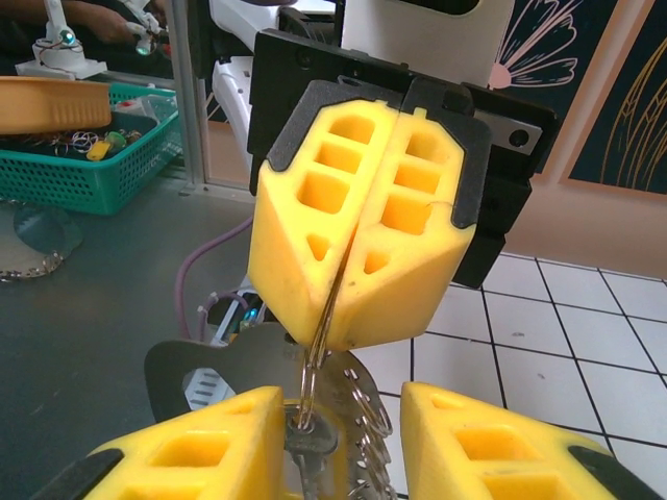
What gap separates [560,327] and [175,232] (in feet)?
1.826

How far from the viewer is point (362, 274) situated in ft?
0.270

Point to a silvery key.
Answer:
(307, 446)

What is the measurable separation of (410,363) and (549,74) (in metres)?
0.450

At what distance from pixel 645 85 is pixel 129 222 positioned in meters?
0.771

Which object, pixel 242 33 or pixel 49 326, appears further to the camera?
pixel 49 326

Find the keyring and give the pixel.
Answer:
(316, 350)

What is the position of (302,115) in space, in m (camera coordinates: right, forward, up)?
(-0.008, 0.107, 0.036)

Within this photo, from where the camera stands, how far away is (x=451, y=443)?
0.065 metres

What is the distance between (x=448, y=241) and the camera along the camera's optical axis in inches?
3.51

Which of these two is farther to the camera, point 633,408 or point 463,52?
point 633,408

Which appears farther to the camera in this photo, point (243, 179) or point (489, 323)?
point (243, 179)

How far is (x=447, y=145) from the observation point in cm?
10.6

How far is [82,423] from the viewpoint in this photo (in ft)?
1.226

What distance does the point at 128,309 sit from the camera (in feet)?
1.602

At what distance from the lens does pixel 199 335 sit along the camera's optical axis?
1.525 ft

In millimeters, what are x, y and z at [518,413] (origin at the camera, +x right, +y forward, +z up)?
(195, 429, -167)

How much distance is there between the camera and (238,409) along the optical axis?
0.259 ft

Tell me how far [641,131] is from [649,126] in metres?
0.011
